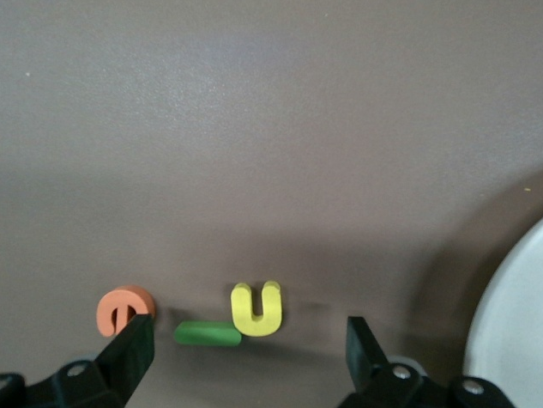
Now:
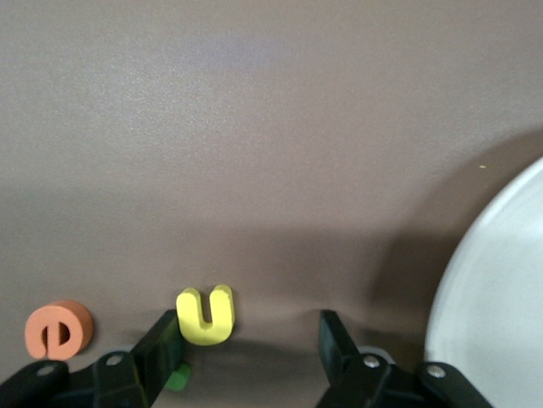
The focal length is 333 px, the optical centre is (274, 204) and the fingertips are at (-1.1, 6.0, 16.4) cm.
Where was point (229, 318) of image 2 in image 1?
[279, 312]
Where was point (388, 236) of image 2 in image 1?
[433, 248]
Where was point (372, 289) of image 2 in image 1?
[415, 296]
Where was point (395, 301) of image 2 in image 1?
[437, 310]
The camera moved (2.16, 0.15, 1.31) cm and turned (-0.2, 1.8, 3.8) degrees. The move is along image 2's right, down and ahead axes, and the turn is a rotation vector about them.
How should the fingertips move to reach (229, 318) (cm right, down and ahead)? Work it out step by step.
Match in image 1: (279, 312)
Lens distortion: small
Corrected for the turn = (279, 312) rotated by (0.2, -1.8, -3.8) degrees = (276, 310)
Shift in x = 276 − 229 = 47 px
Pixels from centre = 276 − 274 = 2 px
Depth = (focal length × move right − pixels from centre × move ahead) ÷ shift = (333 × 2.16 − 2 × 1.31) ÷ 47 = (719.28 − 2.62) ÷ 47 = 716.66 ÷ 47 = 15.2 cm
Right of the camera = (x − centre x) × depth ÷ focal length = (229 − 274) × 15.2 ÷ 333 = -2.1 cm
Down from the camera = (y − centre y) × depth ÷ focal length = (318 − 204) × 15.2 ÷ 333 = 5.2 cm
From the fingertips = (right, down, depth) − fingertips = (-2.1, 5.2, 15.2) − (-1.1, 6.0, 16.4) = (-1.0, -0.8, -1.2) cm
Between the fingers? yes
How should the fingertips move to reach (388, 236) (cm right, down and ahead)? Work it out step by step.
Match in image 1: (433, 248)
Lens distortion: small
Corrected for the turn = (433, 248) rotated by (0.2, -1.8, -3.8) degrees = (423, 236)
Shift in x = 423 − 388 = 35 px
Pixels from centre = 423 − 274 = 149 px
Depth = (focal length × move right − pixels from centre × move ahead) ÷ shift = (333 × 2.16 − 149 × 1.31) ÷ 35 = (719.28 − 195.19) ÷ 35 = 524.09 ÷ 35 = 15.0 cm
Right of the camera = (x − centre x) × depth ÷ focal length = (388 − 274) × 15.0 ÷ 333 = 5.1 cm
Down from the camera = (y − centre y) × depth ÷ focal length = (236 − 204) × 15.0 ÷ 333 = 1.4 cm
From the fingertips = (right, down, depth) − fingertips = (5.1, 1.4, 15.0) − (-1.1, 6.0, 16.4) = (6.2, -4.6, -1.4) cm
Between the fingers? no
